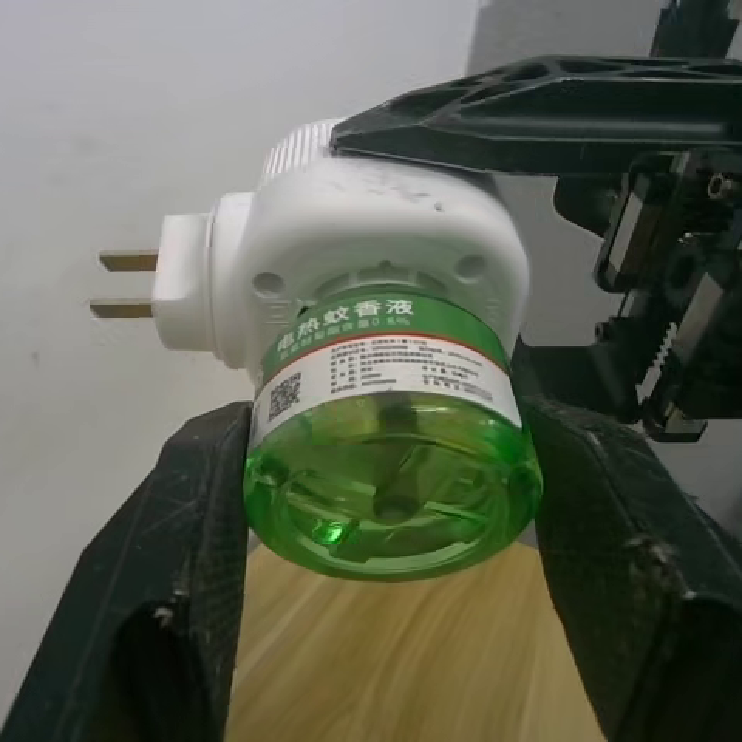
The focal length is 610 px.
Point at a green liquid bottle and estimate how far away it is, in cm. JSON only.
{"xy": [393, 470], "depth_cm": 7.8}
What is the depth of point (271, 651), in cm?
34.6
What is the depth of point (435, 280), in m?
0.10
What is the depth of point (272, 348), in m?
0.09
